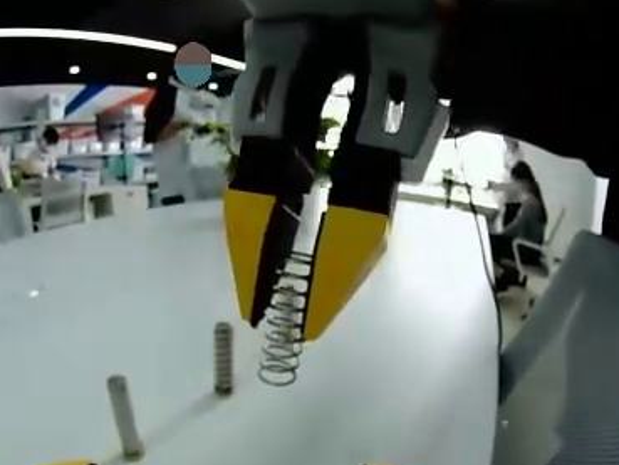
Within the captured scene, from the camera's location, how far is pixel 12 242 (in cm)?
77.7

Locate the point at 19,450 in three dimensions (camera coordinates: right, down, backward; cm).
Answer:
(-18.6, 13.7, -14.0)

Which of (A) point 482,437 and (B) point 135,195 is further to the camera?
(B) point 135,195

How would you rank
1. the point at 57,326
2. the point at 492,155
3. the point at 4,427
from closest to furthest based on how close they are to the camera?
1. the point at 4,427
2. the point at 57,326
3. the point at 492,155

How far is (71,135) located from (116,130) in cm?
60.2

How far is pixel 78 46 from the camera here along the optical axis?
11.310 ft

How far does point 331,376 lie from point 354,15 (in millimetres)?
262

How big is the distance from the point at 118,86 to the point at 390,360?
5094 millimetres

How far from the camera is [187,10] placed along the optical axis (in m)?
3.28

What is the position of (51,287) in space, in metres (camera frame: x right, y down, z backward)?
(-0.392, 0.071, -0.437)

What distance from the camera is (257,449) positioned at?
0.632ft

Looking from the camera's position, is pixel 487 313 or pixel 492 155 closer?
pixel 487 313

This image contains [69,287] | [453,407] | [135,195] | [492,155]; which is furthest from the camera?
[492,155]

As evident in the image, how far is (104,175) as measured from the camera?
3.58m

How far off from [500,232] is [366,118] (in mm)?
3563

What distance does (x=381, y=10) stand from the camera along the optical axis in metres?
0.12

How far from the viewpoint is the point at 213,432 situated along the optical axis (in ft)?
0.67

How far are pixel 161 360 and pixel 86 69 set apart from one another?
16.161 feet

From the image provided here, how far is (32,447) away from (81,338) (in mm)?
167

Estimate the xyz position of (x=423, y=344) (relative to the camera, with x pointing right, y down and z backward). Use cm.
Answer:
(12.5, 11.3, -35.3)

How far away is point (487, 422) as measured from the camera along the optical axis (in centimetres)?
23.0

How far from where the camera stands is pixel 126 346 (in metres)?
0.30

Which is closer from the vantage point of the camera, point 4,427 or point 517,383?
point 4,427
